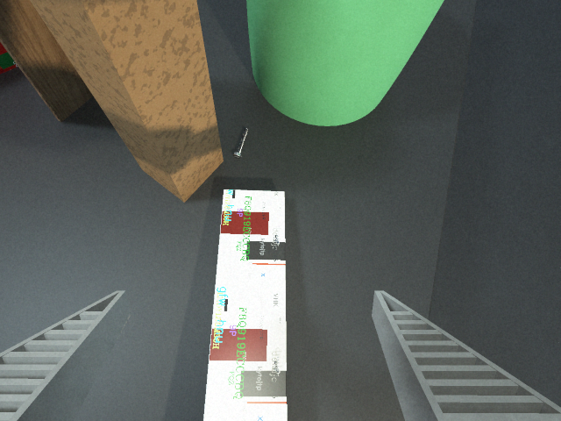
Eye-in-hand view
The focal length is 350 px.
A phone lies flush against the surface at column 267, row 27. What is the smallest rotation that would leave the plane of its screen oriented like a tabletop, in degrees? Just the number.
89
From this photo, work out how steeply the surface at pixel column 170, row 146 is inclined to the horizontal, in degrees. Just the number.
90
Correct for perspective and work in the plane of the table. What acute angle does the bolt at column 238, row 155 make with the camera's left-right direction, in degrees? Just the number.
75
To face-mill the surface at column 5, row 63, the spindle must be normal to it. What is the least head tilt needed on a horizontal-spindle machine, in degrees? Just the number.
0
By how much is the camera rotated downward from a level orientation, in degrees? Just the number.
70
